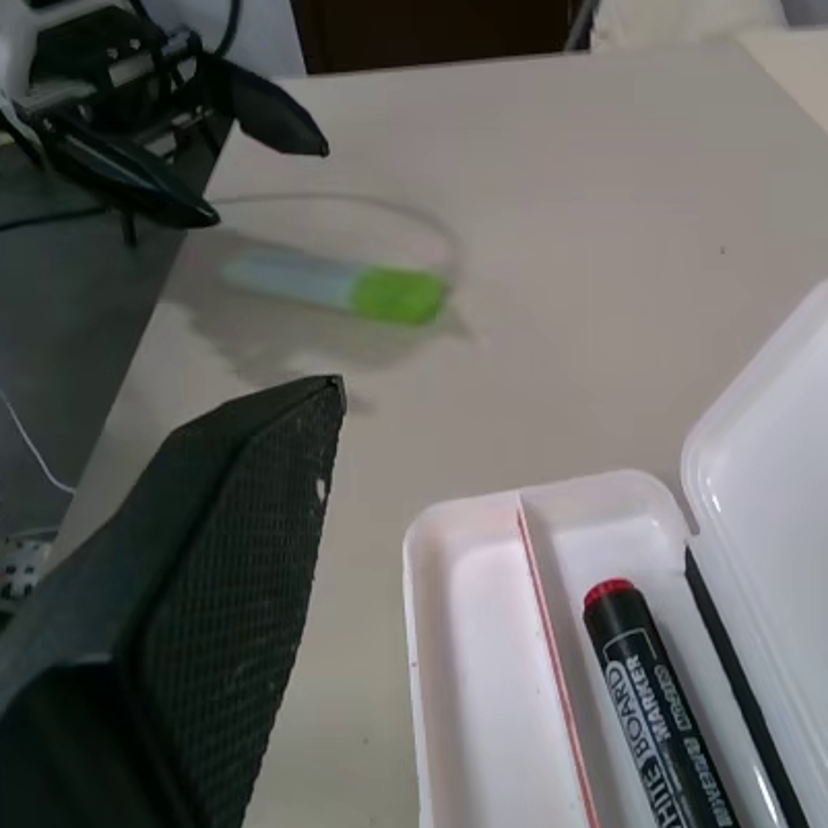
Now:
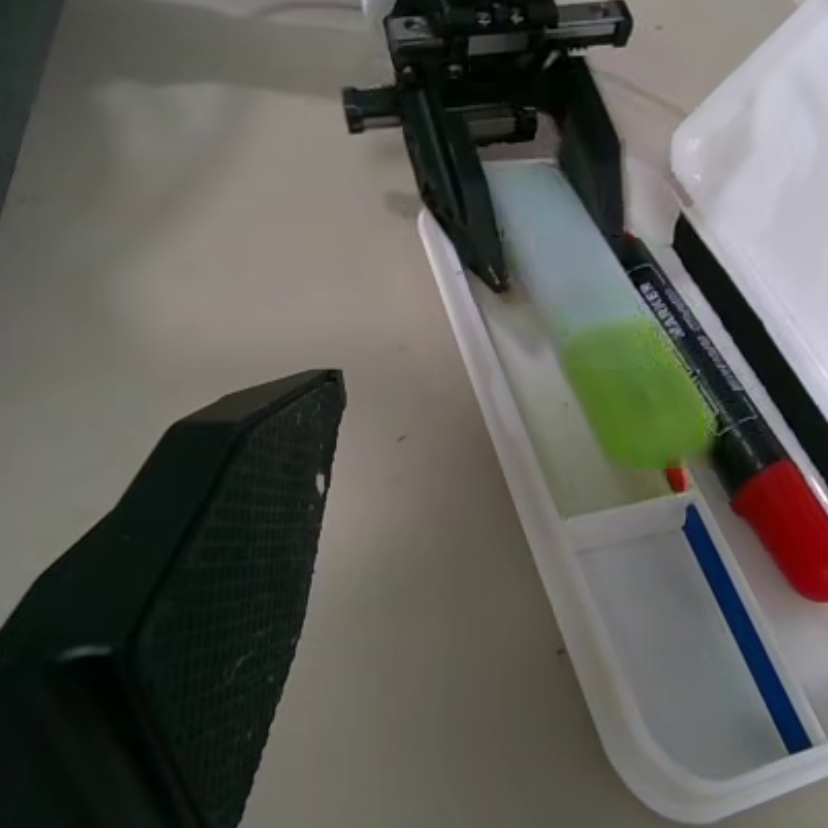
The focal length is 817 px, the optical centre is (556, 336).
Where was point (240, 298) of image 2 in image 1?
hidden
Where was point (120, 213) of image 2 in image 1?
hidden
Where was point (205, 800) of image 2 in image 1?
on the gripper
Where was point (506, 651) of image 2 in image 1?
out of view
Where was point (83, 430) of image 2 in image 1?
out of view
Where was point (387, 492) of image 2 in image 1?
out of view
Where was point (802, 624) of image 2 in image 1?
out of view
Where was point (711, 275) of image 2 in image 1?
[722, 626]
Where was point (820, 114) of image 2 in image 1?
out of view
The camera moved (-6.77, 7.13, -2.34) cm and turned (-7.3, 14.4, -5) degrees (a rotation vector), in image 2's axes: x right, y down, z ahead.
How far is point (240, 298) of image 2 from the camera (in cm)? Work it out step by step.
In image 1: hidden, so can't triangulate
Depth ≈ 24.4 cm
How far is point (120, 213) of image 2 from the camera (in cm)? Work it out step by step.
In image 1: hidden, so can't triangulate
Depth ≈ 26.3 cm
